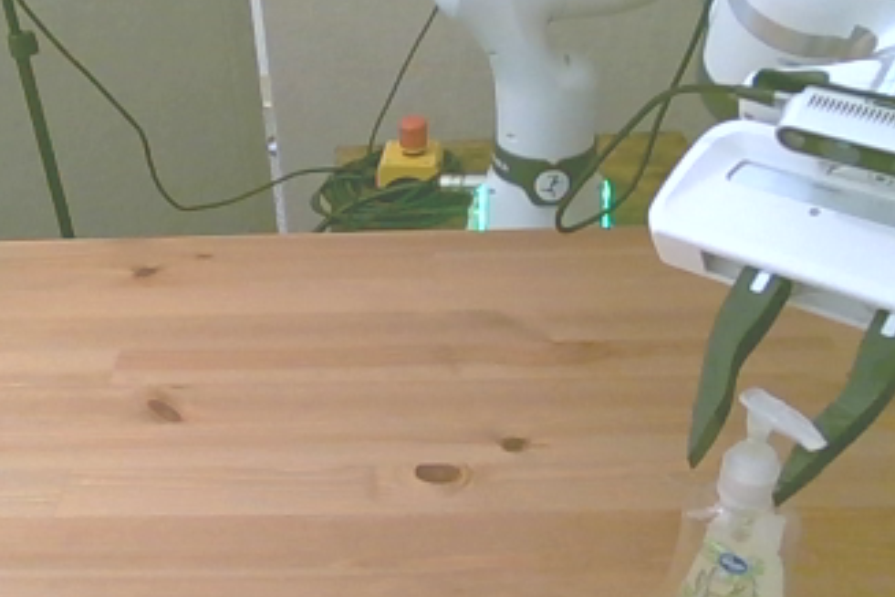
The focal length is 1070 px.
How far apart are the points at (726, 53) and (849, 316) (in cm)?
18.2
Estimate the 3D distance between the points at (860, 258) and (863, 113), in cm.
7.1
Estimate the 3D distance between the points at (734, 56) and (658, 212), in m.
0.122
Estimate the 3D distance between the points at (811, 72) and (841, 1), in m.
0.058
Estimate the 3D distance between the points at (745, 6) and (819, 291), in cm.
16.1
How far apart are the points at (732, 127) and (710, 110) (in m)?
0.117
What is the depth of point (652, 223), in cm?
55.3
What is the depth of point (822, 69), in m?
0.580
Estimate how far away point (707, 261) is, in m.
0.553
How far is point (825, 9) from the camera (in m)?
0.538
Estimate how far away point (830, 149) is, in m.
0.529
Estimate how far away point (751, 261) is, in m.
0.521
